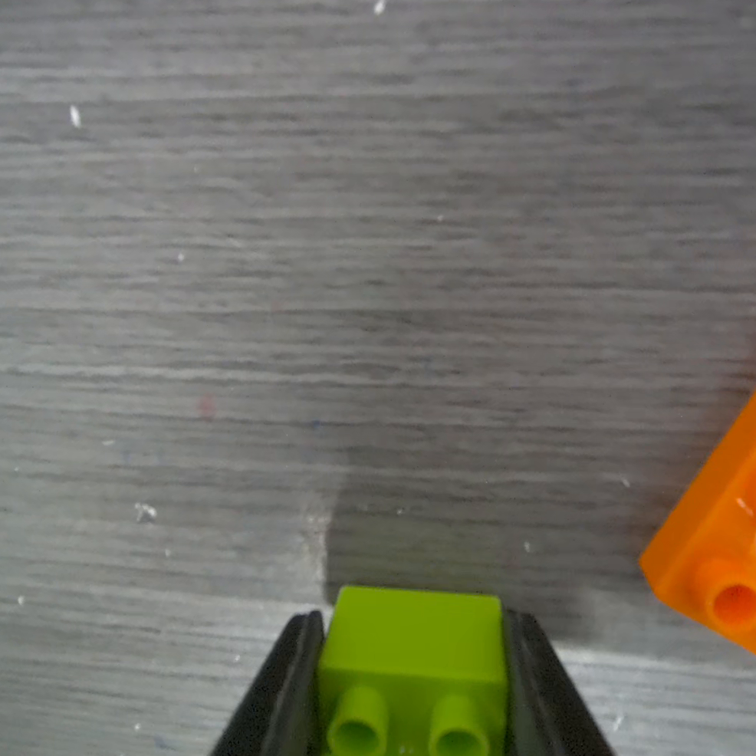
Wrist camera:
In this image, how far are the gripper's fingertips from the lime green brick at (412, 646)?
13 mm
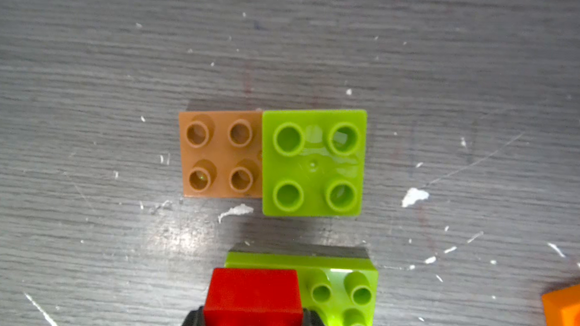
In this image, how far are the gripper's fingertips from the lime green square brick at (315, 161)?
55 mm
